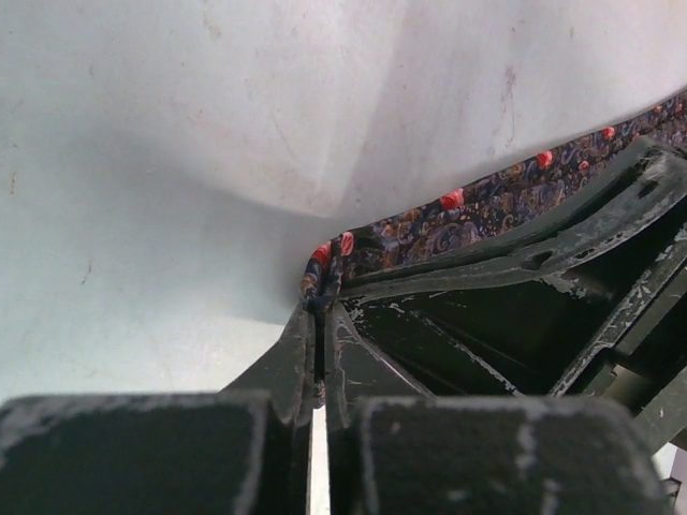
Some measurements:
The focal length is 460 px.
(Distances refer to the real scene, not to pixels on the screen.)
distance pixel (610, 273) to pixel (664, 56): 14 inches.
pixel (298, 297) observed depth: 7 inches.
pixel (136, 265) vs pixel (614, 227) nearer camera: Pixel (614, 227).
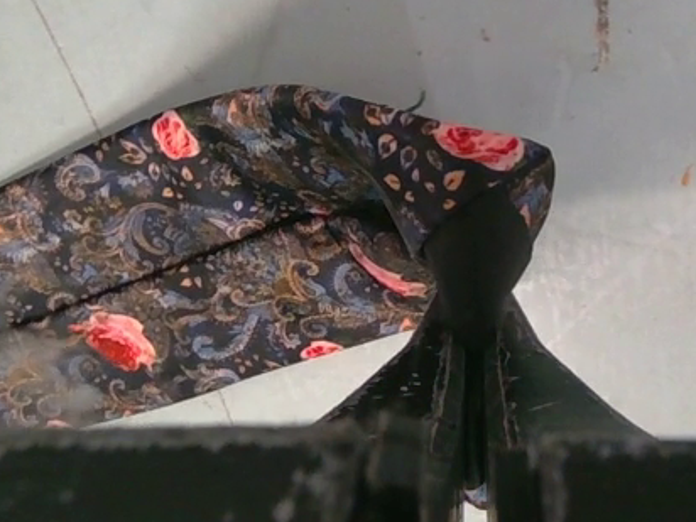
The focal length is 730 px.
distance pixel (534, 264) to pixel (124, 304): 4 inches.
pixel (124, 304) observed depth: 8 inches.
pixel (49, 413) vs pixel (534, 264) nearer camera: Pixel (534, 264).
